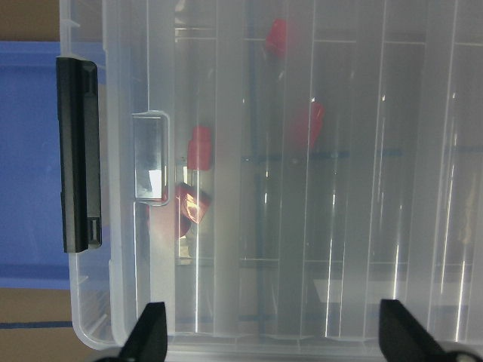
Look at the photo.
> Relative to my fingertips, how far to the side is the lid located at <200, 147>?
Left 5.0 centimetres
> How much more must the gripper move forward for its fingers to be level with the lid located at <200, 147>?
Approximately 14.6 centimetres
